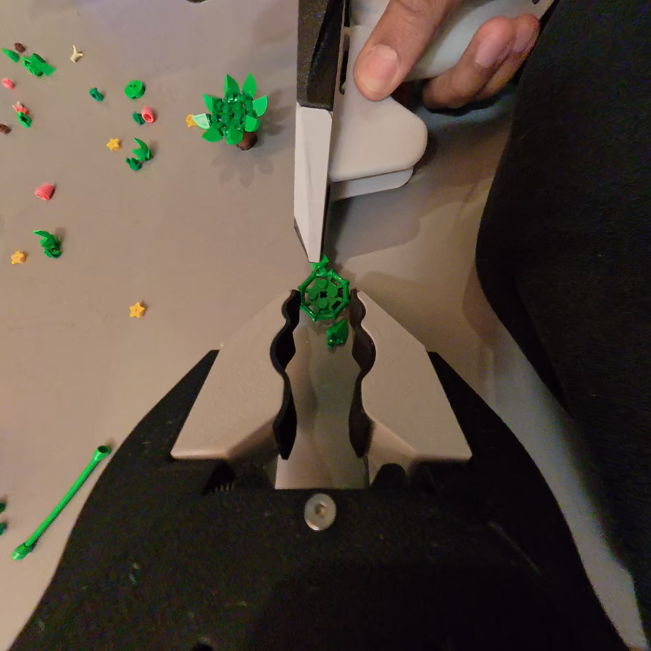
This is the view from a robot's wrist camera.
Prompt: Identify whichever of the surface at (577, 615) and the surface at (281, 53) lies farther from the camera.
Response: surface at (281, 53)

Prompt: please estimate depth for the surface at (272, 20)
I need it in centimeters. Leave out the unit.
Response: 21.4

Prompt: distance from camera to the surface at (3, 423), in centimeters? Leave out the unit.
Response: 17.2

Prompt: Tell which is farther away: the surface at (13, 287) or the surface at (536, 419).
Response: surface at (13, 287)

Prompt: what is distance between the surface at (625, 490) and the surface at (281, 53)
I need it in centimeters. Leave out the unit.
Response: 30.6

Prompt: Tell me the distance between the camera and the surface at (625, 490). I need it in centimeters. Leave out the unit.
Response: 7.7

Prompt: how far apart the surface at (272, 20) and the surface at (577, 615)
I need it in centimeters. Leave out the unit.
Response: 34.2

